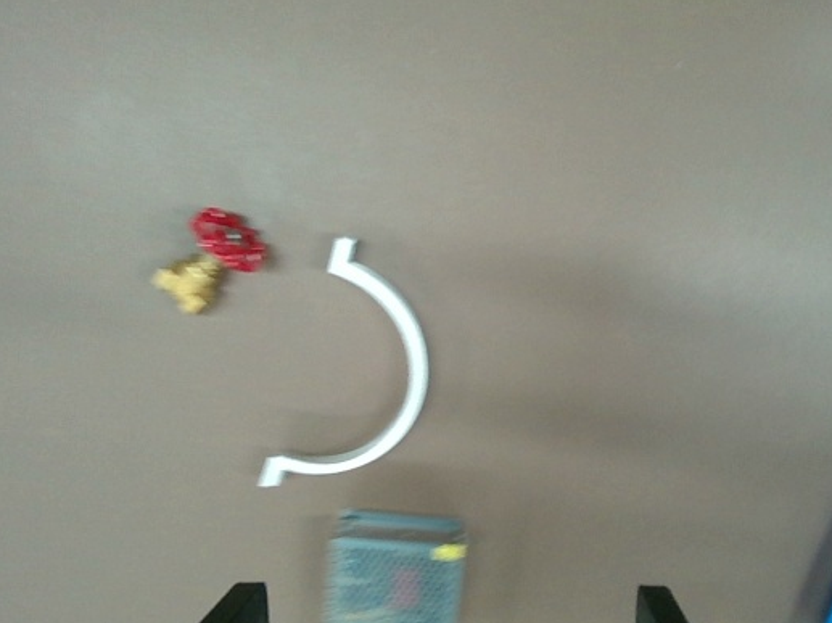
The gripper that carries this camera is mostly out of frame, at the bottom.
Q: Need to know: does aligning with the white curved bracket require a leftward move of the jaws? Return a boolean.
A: True
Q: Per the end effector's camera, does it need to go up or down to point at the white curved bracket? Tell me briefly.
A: In the picture, up.
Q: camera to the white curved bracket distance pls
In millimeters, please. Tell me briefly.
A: I'd estimate 440 mm.
